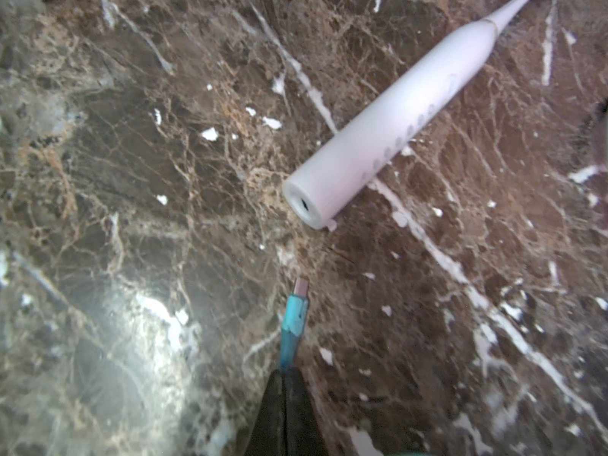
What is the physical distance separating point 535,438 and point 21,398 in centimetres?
21.5

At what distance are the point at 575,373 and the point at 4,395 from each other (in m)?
0.246

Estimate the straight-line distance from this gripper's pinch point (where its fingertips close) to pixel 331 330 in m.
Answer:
0.029

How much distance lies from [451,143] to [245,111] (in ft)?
0.361

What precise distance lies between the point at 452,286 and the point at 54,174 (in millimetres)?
188

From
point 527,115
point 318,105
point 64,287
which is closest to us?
point 64,287

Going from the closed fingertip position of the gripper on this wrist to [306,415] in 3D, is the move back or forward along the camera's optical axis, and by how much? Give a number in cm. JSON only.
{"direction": "back", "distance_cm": 2.5}

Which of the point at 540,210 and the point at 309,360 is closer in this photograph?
the point at 309,360

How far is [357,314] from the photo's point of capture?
11.7 centimetres

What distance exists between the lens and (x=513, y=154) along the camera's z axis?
152mm

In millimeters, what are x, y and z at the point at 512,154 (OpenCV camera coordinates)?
(114, -38, 152)

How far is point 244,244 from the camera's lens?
0.371 ft

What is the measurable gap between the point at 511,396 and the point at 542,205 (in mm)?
92

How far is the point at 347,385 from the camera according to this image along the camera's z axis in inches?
4.32

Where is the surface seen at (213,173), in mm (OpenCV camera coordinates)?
(-43, -23, 117)

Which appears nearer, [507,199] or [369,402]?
[369,402]

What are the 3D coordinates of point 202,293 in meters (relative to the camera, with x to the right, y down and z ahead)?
(-0.044, 0.026, 0.105)

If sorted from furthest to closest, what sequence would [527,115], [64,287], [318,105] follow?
[527,115] > [318,105] > [64,287]

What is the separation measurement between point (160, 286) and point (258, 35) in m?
0.129

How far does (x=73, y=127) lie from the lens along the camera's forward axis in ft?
0.356

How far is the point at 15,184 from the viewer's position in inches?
3.91

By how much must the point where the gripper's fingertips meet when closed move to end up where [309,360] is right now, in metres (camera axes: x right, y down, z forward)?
(0.010, 0.000, 0.015)

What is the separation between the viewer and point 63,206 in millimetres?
101

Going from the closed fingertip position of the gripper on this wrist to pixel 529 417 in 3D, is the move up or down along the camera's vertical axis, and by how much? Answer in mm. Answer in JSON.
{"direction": "down", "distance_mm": 27}

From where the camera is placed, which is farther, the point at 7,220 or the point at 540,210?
the point at 540,210

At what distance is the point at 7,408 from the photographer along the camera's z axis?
0.084m

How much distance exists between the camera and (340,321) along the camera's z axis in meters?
0.115
